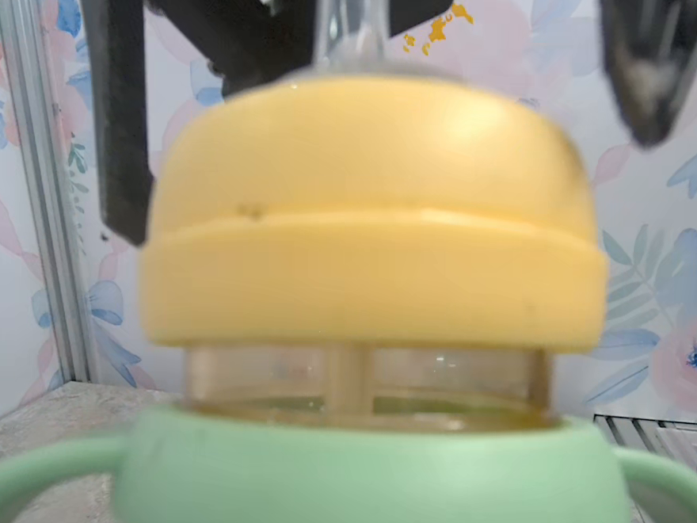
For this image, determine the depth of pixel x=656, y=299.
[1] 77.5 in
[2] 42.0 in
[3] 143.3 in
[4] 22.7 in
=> 4
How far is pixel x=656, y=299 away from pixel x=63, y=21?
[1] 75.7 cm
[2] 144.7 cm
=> 1
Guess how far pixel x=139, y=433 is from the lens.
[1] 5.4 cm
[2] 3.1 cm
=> 1
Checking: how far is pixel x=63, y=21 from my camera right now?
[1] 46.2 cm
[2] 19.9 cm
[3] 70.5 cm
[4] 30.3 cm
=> 3
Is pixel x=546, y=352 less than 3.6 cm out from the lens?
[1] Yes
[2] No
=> 2
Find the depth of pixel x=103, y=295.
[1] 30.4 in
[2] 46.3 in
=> 1
